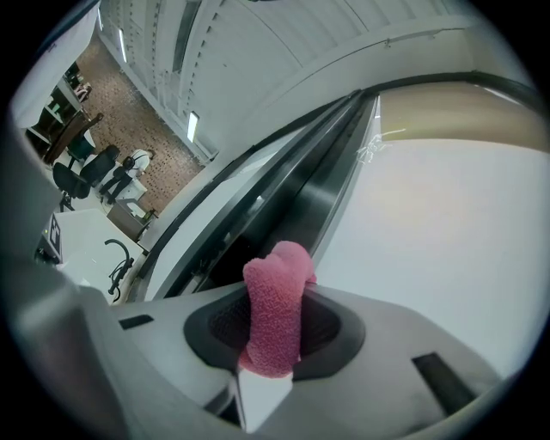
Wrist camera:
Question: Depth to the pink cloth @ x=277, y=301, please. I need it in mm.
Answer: About 73 mm.

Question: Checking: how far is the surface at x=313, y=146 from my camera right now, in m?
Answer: About 0.226 m.

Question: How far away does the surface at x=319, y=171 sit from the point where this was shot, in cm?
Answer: About 22.1 cm.

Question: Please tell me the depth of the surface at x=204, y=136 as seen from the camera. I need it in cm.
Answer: About 269.8 cm.

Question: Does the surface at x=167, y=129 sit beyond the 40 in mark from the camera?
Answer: Yes.

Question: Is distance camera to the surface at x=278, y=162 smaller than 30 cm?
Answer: Yes.

